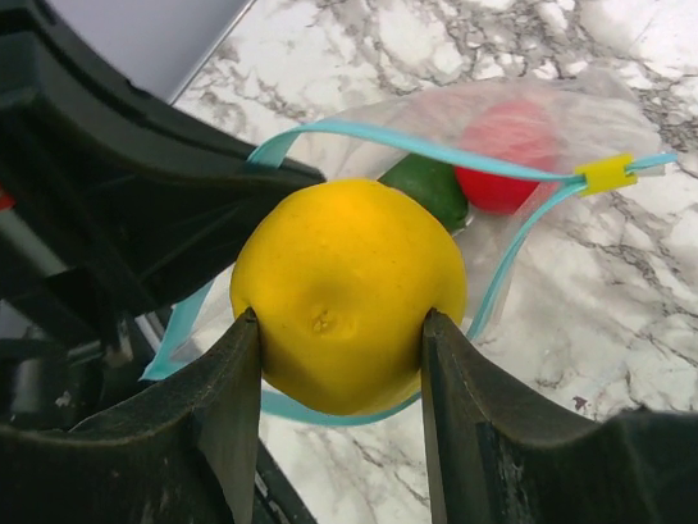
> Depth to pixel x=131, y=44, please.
569 millimetres
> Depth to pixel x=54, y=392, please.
386 millimetres
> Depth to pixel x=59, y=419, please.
386 millimetres
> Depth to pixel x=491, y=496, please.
65 millimetres
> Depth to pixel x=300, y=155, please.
484 millimetres
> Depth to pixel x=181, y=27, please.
591 millimetres
